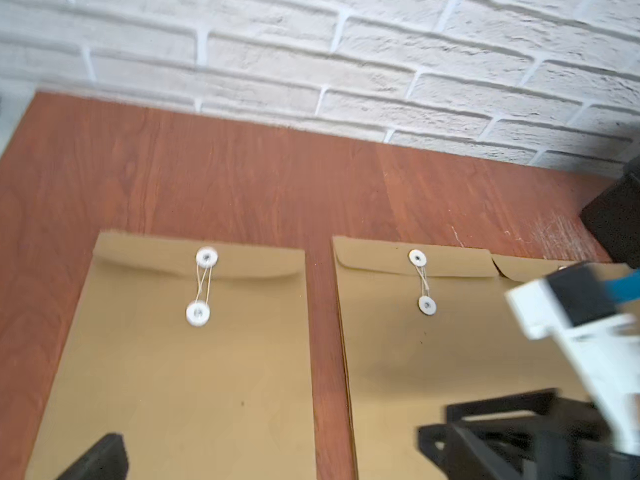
The gap between the jaw tips and the white button seen at (198, 312) is about 276 millimetres.
